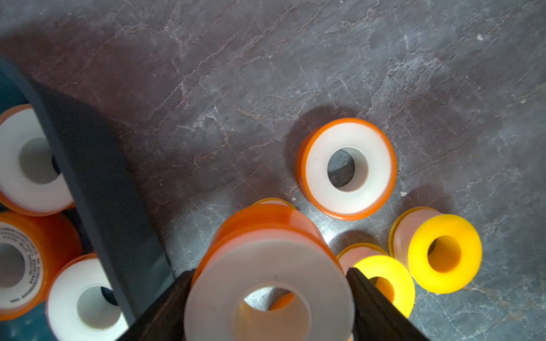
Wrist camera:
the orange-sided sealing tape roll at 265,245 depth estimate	2.9in.
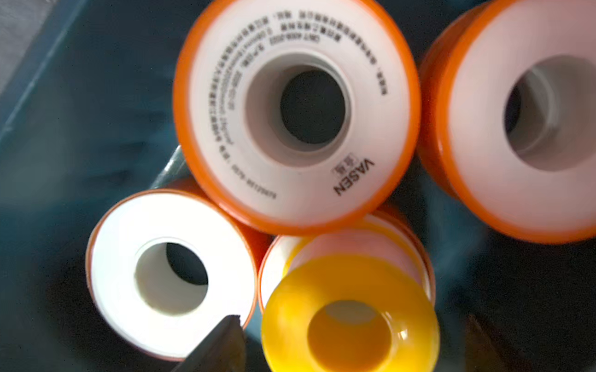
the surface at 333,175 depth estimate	3.6in.
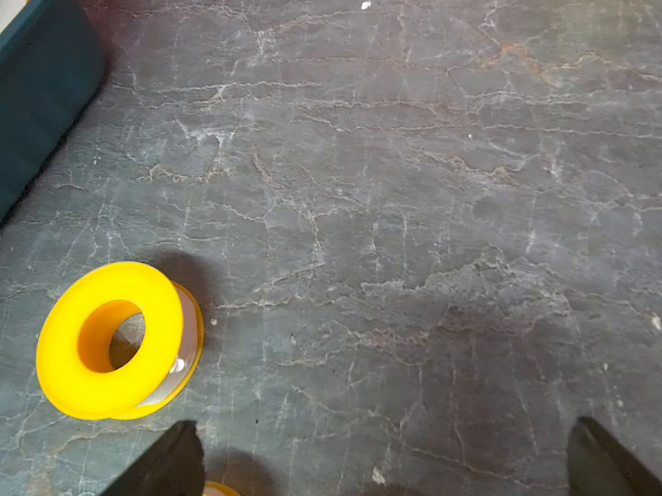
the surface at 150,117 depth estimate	10.0in.
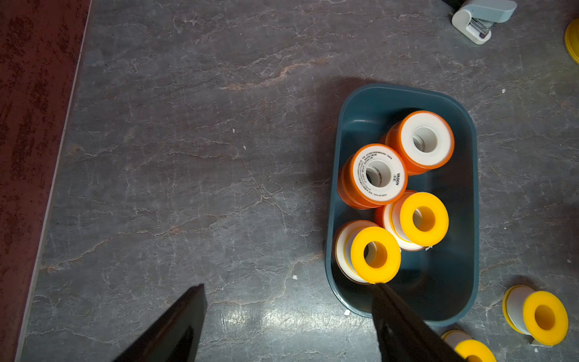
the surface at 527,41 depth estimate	13.3in.
